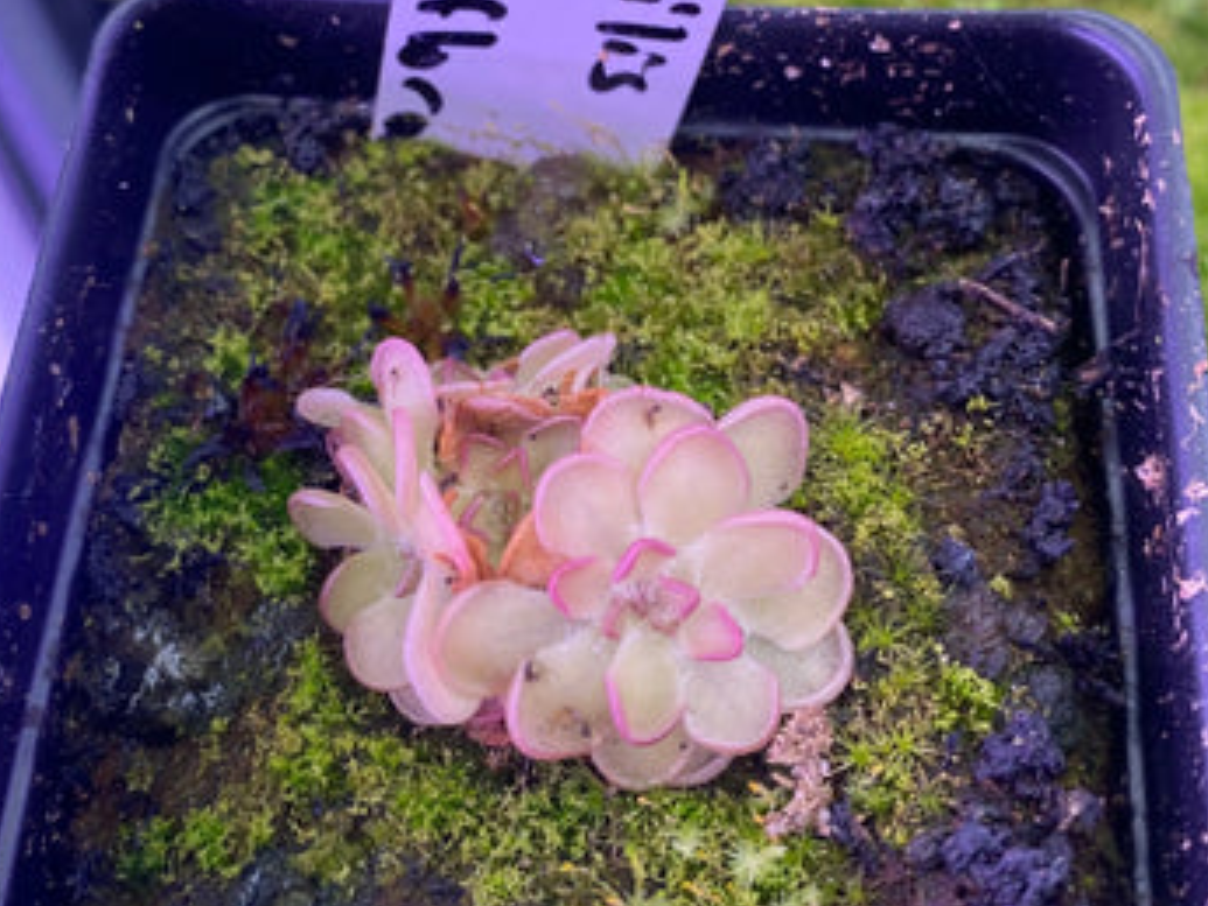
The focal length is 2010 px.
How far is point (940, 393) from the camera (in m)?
0.132
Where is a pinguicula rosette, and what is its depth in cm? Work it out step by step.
Position in the image: (579, 561)
Edge pixels: (299, 407), (845, 659)
Span in pixels = √((845 − 299)² + (659 − 407)²) = 601 px
True span ≈ 3.6 cm
Depth = focal length × true span ÷ span in pixels = 2010 × 3.6 ÷ 601 = 12.0 cm
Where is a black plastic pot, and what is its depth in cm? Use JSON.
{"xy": [1157, 578], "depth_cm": 12.0}
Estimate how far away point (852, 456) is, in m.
0.131
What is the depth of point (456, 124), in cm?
14.1
